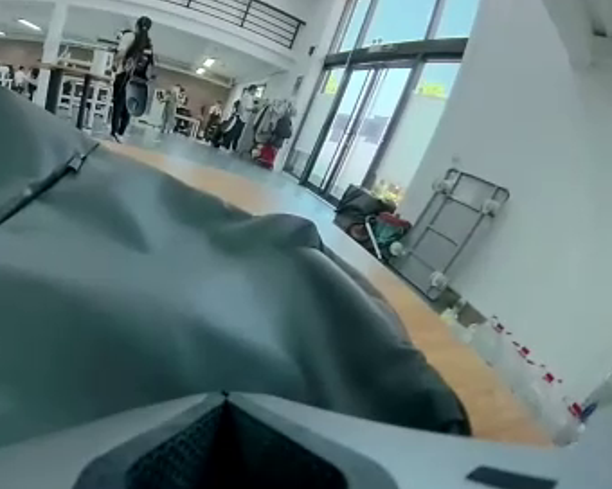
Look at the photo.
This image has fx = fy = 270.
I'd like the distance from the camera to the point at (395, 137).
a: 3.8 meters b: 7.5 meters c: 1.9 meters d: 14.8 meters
a
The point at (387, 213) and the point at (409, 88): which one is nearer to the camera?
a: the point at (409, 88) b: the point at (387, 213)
b
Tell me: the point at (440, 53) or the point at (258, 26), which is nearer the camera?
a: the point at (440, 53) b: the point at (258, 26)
a
